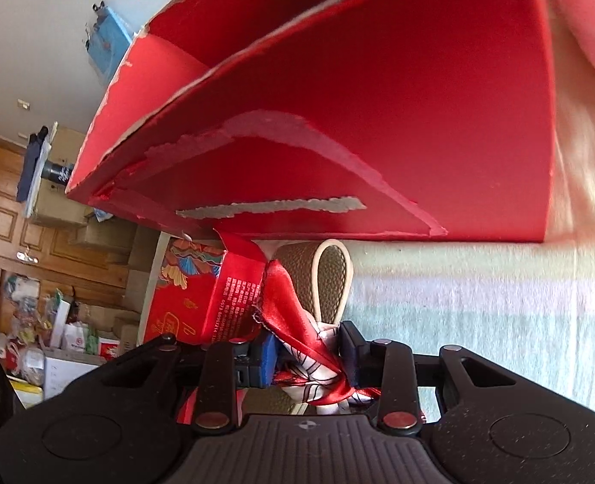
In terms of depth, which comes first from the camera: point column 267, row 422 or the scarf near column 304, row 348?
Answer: point column 267, row 422
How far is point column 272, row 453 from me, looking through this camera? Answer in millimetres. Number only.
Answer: 47
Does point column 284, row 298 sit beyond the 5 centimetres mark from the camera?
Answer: Yep.
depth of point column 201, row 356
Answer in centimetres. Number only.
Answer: 8.7
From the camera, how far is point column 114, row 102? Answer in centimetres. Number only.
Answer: 20.8
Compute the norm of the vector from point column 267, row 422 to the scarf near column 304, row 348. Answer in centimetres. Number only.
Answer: 5.7
